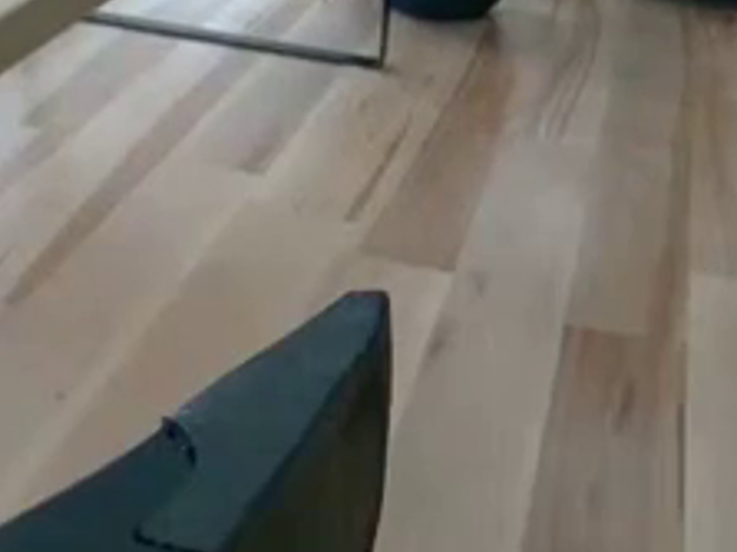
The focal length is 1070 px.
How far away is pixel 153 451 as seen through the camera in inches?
2.93

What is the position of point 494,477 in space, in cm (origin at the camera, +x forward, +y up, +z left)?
(31.7, -5.8, -3.7)

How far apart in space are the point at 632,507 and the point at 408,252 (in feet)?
0.47

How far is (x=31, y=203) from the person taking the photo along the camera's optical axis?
1.412 feet

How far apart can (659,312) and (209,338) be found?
0.16m

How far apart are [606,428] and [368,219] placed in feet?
0.46

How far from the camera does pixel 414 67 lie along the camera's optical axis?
559 mm

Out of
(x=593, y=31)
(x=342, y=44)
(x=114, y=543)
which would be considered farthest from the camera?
(x=593, y=31)

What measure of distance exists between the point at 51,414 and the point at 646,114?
32.7cm

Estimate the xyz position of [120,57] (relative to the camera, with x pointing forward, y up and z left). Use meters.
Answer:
(0.549, 0.111, 0.123)

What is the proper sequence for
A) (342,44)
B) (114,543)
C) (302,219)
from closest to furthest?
1. (114,543)
2. (302,219)
3. (342,44)

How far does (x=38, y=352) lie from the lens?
1.171 ft

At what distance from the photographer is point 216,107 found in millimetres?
509

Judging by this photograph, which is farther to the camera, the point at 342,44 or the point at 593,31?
the point at 593,31

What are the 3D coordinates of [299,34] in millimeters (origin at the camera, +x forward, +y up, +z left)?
(587, 133, 37)

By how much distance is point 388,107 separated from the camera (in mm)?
519

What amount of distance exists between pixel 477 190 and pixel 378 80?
11.3 cm

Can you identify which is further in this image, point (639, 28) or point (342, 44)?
point (639, 28)

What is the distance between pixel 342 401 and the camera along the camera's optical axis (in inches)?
3.25

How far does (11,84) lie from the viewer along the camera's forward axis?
516 millimetres

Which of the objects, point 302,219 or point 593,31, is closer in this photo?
point 302,219

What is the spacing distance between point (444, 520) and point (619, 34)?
399 millimetres

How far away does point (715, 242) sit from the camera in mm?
428
